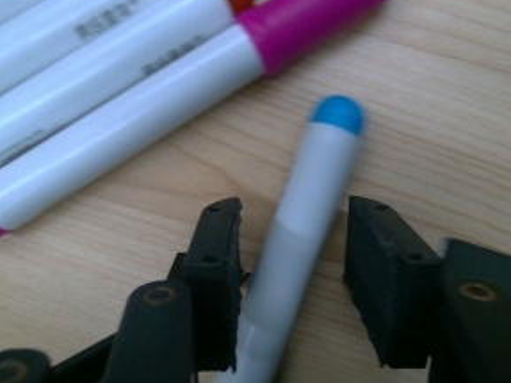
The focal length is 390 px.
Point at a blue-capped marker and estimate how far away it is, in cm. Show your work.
Location: (326, 159)
Endpoints: (261, 249), (311, 268)
Span in pixels = sqrt((311 - 261)^2 + (268 - 249)^2) = 53 px
Physical span: about 1.4 cm
Depth = focal length * physical span / span in pixels = 390 * 1.4 / 53 = 10.3 cm
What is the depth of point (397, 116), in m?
0.112
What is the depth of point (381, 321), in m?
0.074
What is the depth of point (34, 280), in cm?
11.3
